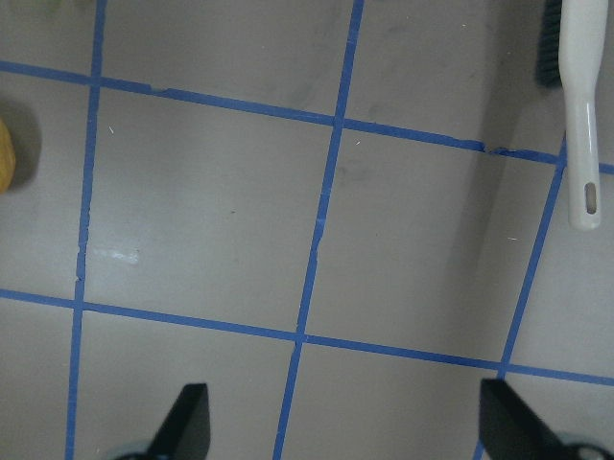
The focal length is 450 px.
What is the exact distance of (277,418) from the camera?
1.711 feet

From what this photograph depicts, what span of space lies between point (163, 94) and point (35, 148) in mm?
144

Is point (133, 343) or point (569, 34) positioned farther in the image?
point (133, 343)

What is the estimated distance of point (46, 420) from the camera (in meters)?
0.516

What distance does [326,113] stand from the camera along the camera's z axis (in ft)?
1.479

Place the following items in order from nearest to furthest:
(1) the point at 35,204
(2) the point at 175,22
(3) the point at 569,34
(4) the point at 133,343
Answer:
(3) the point at 569,34
(2) the point at 175,22
(1) the point at 35,204
(4) the point at 133,343

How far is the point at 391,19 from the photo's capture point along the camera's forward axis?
0.434 metres

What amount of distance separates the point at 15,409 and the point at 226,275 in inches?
11.75

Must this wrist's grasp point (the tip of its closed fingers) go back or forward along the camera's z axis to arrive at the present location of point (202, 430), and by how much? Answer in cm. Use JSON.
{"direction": "back", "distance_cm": 2.2}

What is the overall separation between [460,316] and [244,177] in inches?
11.19

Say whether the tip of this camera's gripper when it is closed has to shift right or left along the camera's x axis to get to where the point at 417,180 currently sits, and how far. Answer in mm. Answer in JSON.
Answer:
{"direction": "right", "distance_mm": 103}

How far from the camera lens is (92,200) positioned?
464mm

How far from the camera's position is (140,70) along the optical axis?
17.28 inches

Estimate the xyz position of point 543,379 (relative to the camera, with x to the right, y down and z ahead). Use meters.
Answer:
(0.274, 0.172, 0.517)

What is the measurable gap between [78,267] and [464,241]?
418mm

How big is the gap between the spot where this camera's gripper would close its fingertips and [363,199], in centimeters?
32.6

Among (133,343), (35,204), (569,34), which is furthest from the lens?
(133,343)

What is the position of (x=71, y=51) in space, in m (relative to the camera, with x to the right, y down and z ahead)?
(-0.232, -0.177, 0.434)

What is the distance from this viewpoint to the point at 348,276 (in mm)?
487

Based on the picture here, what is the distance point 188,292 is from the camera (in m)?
0.487

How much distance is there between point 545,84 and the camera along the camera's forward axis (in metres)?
0.449

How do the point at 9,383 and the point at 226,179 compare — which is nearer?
the point at 226,179

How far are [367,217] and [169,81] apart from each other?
0.243 meters

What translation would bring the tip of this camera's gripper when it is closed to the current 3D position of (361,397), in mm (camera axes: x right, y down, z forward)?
(49, 135, 357)

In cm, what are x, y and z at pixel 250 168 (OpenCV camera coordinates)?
(-5.9, -6.6, 46.1)

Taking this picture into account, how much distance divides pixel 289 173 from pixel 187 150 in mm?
106

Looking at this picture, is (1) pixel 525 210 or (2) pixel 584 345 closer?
(1) pixel 525 210
